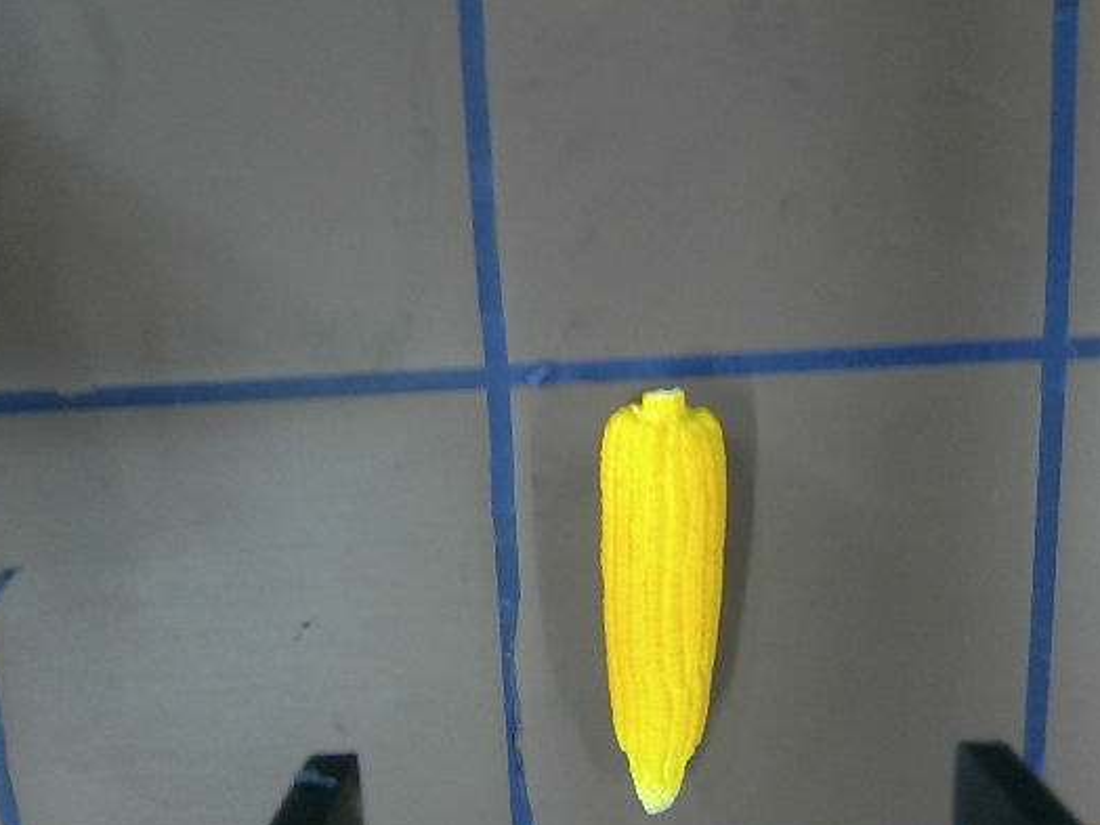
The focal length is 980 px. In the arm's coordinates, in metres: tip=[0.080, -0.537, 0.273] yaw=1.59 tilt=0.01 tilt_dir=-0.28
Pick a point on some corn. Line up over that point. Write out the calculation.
Corn: at (662, 464)
Going straight down, the gripper lands at: (617, 499)
Offset right in the picture ≈ 0.017 m
Offset up in the picture ≈ 0.015 m
Picture right, in the arm's axes = (cos(yaw), sin(yaw)) = (cos(1.59), sin(1.59)) = (-0.019, 1.000)
Picture up, in the arm's axes = (-sin(yaw), cos(yaw)) = (-1.000, -0.019)
Move = offset right * picture right + offset up * picture up = 0.017 * (-0.019, 1.000) + 0.015 * (-1.000, -0.019) = (-0.015, 0.017) m
New position = tip + move = (0.080, -0.537) + (-0.015, 0.017) = (0.065, -0.520) m
Length of the move = sqrt((-0.015)^2 + 0.017^2) = 0.023 m
Lined up to begin with (within 0.02 m)? 0.023 >= 0.02, so no
